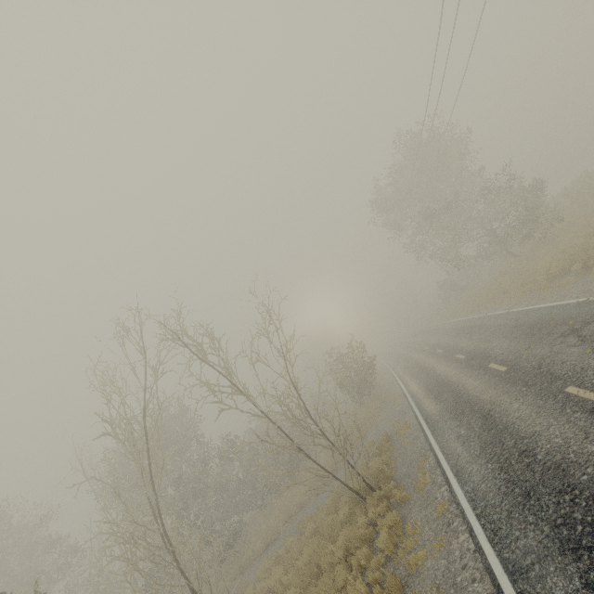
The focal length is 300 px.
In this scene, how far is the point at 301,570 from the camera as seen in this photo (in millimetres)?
10641

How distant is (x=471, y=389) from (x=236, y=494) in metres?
22.8

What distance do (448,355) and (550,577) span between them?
14.9 metres

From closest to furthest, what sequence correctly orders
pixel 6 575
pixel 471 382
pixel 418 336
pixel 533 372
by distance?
pixel 533 372
pixel 471 382
pixel 6 575
pixel 418 336

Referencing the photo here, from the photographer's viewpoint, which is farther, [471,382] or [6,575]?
[6,575]

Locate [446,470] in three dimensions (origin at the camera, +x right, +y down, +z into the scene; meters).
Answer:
(4.35, 5.02, 8.61)

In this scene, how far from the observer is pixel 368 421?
21719mm

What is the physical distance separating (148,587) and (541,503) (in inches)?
901

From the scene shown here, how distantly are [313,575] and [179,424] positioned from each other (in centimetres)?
1802

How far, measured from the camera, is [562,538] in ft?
14.9

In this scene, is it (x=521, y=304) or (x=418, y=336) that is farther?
(x=418, y=336)

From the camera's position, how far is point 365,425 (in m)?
21.4

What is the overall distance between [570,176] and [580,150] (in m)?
17.6

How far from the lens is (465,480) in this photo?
7.55m

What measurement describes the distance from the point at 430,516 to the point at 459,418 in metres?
3.71

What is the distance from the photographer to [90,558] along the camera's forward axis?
19.9 m

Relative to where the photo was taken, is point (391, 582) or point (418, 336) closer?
point (391, 582)

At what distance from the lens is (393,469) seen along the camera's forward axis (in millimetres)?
11930

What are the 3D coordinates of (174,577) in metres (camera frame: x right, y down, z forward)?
(-7.99, 18.24, 19.30)

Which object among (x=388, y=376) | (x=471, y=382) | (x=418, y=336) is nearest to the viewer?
(x=471, y=382)

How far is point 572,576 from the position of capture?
406 cm

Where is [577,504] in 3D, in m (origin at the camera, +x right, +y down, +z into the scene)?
(4.49, 3.31, 4.75)

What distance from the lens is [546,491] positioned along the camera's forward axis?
539 centimetres
